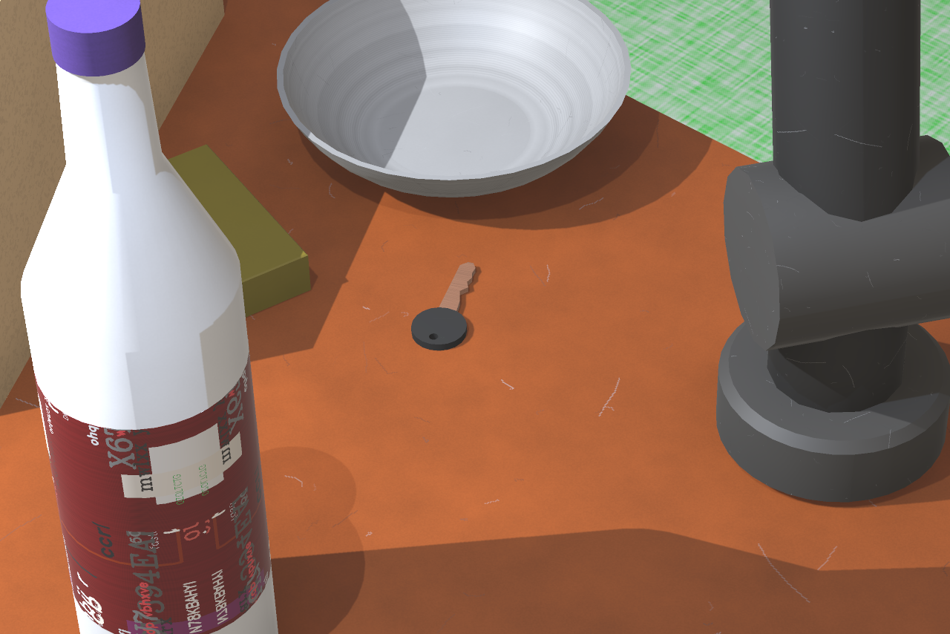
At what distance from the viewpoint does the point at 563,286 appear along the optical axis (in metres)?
1.226

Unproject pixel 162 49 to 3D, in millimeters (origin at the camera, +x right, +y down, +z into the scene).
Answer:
(-148, -127, 1303)

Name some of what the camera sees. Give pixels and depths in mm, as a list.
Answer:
- key [444,315]: 1207 mm
- bowl [453,89]: 1329 mm

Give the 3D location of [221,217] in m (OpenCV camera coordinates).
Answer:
(-0.113, -0.045, 1.233)

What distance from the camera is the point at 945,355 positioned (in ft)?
3.739

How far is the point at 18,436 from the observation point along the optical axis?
116.2cm

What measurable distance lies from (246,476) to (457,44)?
402 mm

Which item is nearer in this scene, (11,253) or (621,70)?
(11,253)

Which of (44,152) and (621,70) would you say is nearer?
(44,152)

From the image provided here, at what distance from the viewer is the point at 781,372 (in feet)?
3.659

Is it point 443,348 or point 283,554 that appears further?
point 443,348

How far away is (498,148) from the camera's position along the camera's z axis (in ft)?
4.245

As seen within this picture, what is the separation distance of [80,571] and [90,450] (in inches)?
2.91

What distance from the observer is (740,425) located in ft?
3.672

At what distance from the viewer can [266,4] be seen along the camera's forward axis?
139.2 cm

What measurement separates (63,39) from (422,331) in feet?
1.183

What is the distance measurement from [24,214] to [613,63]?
0.965ft

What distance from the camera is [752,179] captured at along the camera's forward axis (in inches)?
41.81
